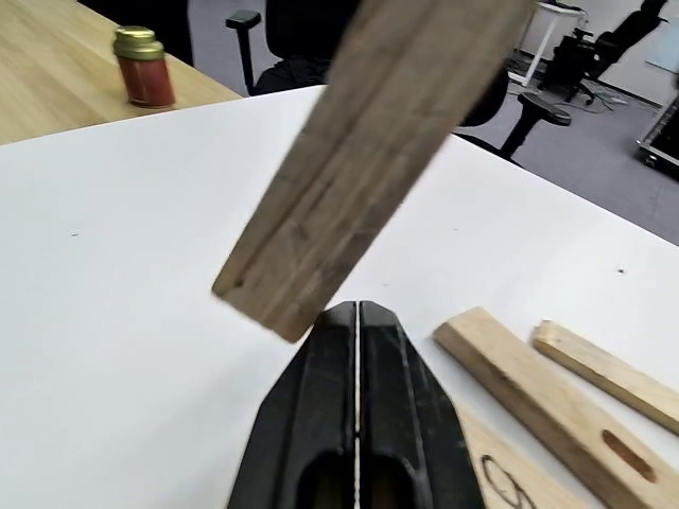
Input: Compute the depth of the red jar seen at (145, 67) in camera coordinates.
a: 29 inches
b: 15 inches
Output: b
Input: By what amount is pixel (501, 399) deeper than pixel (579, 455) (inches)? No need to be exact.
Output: 1 inch
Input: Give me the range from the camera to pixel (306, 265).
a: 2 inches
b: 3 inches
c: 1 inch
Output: b
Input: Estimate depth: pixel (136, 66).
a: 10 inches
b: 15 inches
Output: b
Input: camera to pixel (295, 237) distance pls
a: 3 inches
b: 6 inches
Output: a
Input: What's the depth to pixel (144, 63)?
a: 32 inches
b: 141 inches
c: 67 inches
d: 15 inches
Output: d
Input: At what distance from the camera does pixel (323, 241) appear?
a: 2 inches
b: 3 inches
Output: b
